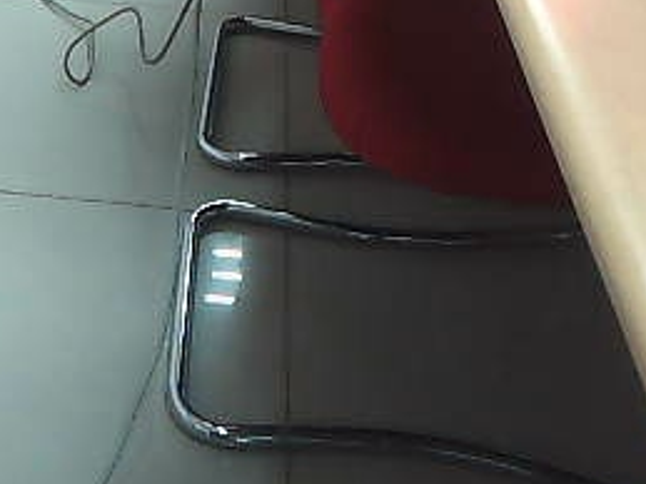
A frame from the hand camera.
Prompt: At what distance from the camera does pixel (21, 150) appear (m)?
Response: 1.643

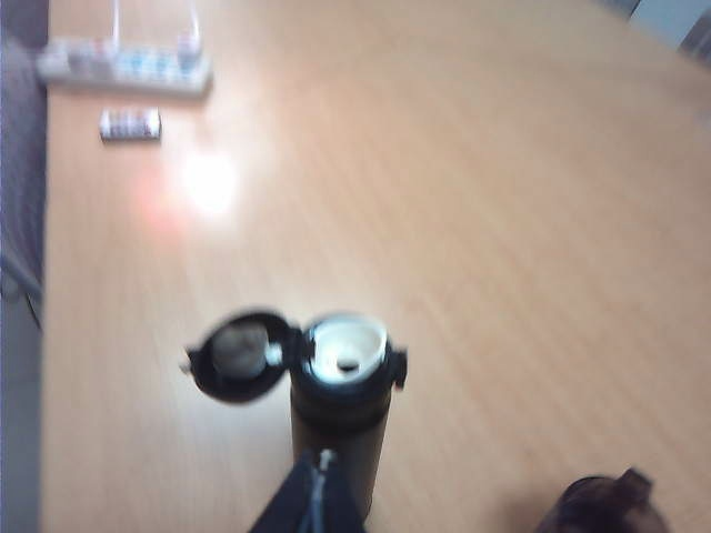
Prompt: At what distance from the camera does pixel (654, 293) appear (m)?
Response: 0.645

